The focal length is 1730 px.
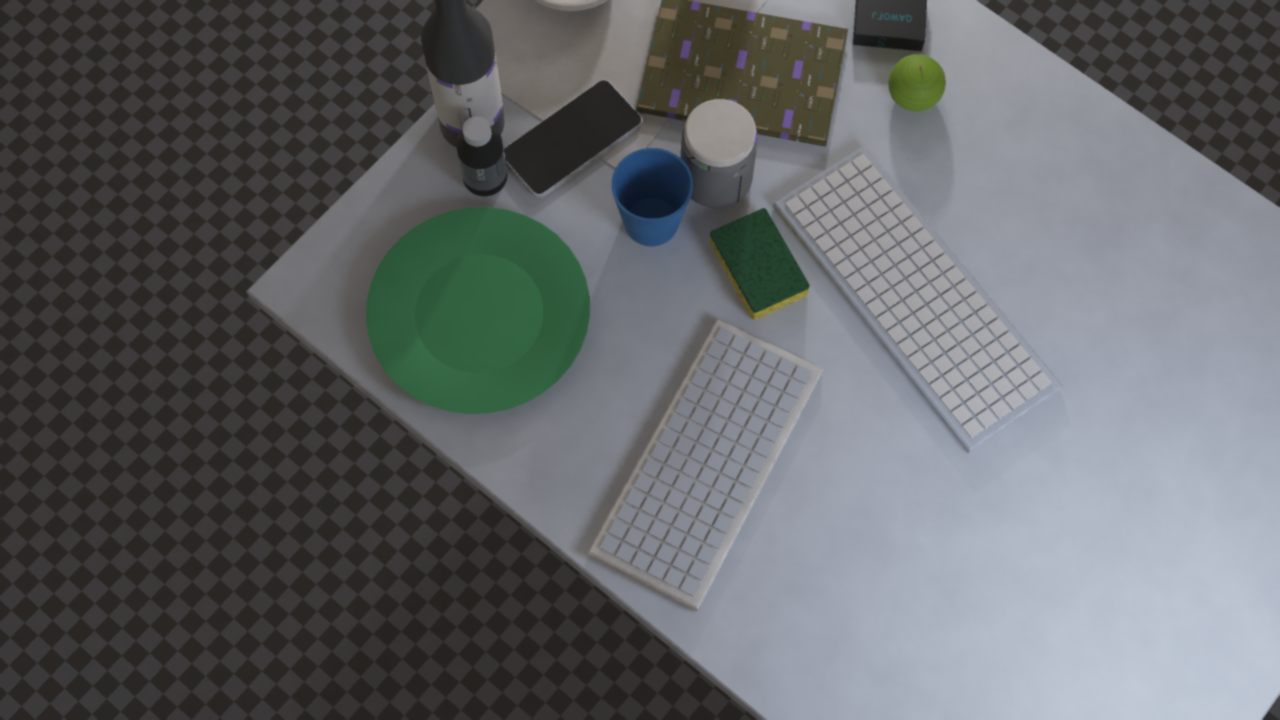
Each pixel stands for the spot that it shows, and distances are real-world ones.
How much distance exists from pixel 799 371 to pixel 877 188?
242 millimetres

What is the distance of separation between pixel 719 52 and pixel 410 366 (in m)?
0.52

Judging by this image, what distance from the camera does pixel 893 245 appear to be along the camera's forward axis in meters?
1.94

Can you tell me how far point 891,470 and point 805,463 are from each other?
93 millimetres

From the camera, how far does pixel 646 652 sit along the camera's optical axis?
246.8 centimetres

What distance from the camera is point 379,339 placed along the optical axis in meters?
1.90

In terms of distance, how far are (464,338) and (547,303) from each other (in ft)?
0.33

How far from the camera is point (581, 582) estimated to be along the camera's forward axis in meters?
2.50

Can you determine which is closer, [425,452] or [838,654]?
[838,654]

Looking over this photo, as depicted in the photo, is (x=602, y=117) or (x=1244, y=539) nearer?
(x=1244, y=539)

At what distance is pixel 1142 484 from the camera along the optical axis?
1.85m

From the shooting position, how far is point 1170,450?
186.9cm

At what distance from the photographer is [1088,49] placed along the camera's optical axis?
2.83 meters

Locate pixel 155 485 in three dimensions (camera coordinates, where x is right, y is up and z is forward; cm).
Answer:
(-71.6, -18.6, 255.5)

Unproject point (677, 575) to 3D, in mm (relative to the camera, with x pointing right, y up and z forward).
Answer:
(39, -224, 1800)

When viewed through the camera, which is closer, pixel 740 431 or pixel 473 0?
pixel 740 431

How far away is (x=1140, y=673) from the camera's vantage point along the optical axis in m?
1.78

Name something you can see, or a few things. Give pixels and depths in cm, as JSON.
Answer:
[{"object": "book", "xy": [744, 68], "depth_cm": 202.1}, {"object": "sponge", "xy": [759, 263], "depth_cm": 191.7}]
